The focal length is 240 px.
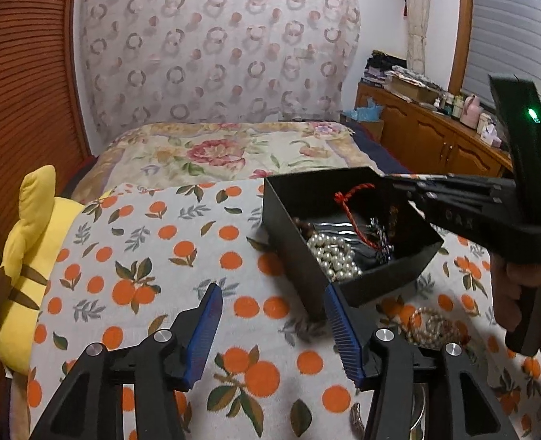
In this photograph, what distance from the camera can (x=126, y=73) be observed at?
1409 mm

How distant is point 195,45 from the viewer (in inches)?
57.08

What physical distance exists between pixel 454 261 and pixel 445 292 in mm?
59

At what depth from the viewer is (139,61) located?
139.3 cm

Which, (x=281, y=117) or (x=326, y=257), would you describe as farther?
(x=281, y=117)

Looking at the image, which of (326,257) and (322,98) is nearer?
(326,257)

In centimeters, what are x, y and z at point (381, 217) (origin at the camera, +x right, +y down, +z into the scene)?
(12.3, -0.3, 25.3)

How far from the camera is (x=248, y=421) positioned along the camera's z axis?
0.118m

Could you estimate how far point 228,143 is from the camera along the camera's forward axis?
3.616ft

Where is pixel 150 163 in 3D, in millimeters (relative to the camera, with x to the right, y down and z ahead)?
(-492, -236, 900)

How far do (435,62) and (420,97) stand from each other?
1.833 ft

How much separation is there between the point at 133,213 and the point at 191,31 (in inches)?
72.84

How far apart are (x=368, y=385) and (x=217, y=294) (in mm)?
79

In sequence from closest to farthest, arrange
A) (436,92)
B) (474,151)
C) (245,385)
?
(245,385)
(474,151)
(436,92)

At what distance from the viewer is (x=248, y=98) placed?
1849mm

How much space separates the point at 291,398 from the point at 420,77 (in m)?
1.999

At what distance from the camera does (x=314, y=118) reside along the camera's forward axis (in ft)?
6.718

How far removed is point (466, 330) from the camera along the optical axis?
0.538 ft

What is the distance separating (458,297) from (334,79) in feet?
6.992

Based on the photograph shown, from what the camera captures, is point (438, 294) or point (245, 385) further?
point (438, 294)

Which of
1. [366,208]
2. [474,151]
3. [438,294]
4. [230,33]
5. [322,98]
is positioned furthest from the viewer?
[322,98]

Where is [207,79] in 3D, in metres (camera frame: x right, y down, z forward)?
(-0.500, -1.115, 1.656)

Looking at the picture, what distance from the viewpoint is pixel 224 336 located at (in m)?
0.165
